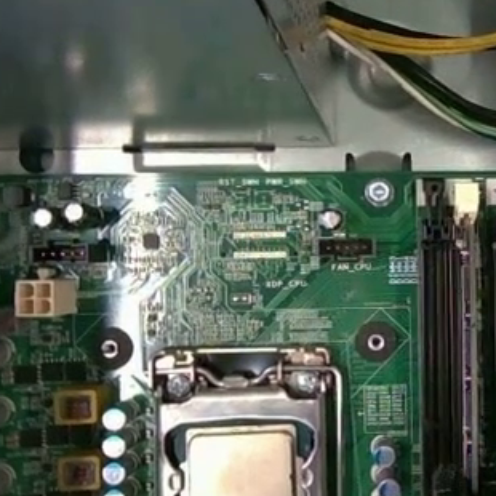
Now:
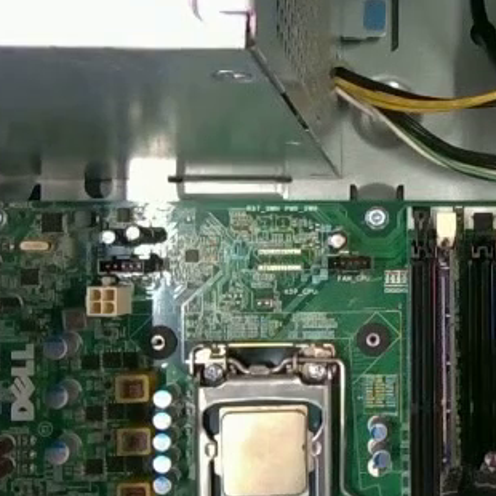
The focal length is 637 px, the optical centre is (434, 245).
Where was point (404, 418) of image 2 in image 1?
[415, 438]
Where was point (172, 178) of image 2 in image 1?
[127, 147]
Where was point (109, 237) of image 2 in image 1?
[43, 218]
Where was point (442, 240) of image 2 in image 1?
[461, 217]
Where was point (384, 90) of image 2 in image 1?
[387, 30]
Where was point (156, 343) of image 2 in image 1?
[107, 349]
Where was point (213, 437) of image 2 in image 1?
[179, 466]
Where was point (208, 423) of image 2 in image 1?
[173, 448]
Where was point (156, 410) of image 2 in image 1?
[106, 433]
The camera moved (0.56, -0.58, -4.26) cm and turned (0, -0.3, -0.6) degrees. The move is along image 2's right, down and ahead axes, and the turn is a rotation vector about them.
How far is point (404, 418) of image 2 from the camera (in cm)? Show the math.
In image 1: (415, 438)
Lens distortion: small
Corrected for the turn = (415, 438) rotated by (0, 0.3, 0.6) degrees = (416, 438)
Parallax in y = 438 - 418 = 20 px
Pixels from centre = 438 - 245 = 193 px
Depth = (focal length * move down - pixels from centre * move ahead) / parallax = (637 * (-0.58) - 193 * (-4.26)) / 20 = (-369.46 - (-822.18)) / 20 = 452.72 / 20 = 22.6 cm
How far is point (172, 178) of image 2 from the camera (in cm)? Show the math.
In image 1: (127, 147)
Lens distortion: small
Corrected for the turn = (127, 147) rotated by (0, 0.3, 0.6) degrees = (132, 144)
Parallax in x = 132 - 172 = -40 px
Pixels from centre = 132 - 434 = -302 px
Depth = (focal length * move right - pixels from centre * move ahead) / parallax = (637 * 0.56 - (-302) * (-4.26)) / (-40) = (356.72 - 1286.52) / (-40) = -929.8 / (-40) = 23.2 cm
